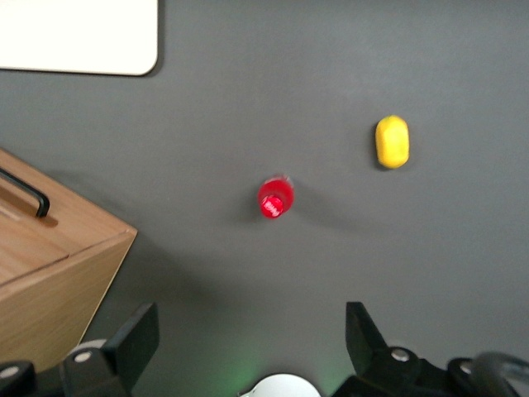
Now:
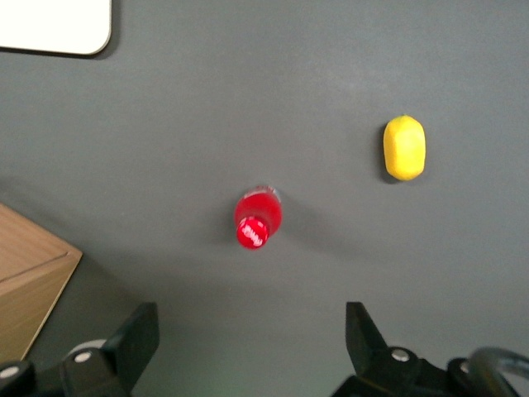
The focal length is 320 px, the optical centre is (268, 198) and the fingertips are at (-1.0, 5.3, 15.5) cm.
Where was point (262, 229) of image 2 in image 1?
[279, 204]
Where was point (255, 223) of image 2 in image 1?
[274, 200]
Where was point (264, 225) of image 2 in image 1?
[280, 201]
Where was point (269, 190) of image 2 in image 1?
[284, 178]
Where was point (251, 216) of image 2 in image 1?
[271, 195]
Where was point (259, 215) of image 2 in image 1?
[276, 194]
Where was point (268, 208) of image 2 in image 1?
[283, 190]
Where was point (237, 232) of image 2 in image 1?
[260, 207]
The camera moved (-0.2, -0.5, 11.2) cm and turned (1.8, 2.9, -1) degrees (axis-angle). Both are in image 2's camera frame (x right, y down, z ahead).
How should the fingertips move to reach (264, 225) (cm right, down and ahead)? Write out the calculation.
Match in image 1: (280, 201)
Lens distortion: small, but the shift is too small to rely on once the turn is undone
Depth by eye ≈ 27.1 cm
Right of the camera = (x - centre x) * depth / focal length = (264 - 268) * 27.1 / 320 = -0.3 cm
Down from the camera = (y - centre y) * depth / focal length = (225 - 198) * 27.1 / 320 = 2.3 cm
Offset = (right, down, depth) - fingertips = (-0.3, 2.3, 27.1) - (-1.0, 5.3, 15.5) = (0.7, -3.0, 11.6) cm
If I closed now, would that point be between the fingertips? no
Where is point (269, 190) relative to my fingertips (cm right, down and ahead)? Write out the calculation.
Match in image 1: (284, 178)
Lens distortion: small
Without the rotation = (284, 178) rotated by (-1.8, -2.9, 1) degrees = (268, 188)
Shift in y = 188 - 190 = -2 px, too small to triangulate
Depth by eye ≈ 41.1 cm
Right of the camera = (x - centre x) * depth / focal length = (269 - 268) * 41.1 / 320 = 0.1 cm
Down from the camera = (y - centre y) * depth / focal length = (190 - 198) * 41.1 / 320 = -1.0 cm
Offset = (right, down, depth) - fingertips = (0.1, -1.0, 41.1) - (-1.0, 5.3, 15.5) = (1.1, -6.3, 25.6) cm
If I closed now, would that point be between the fingertips? no
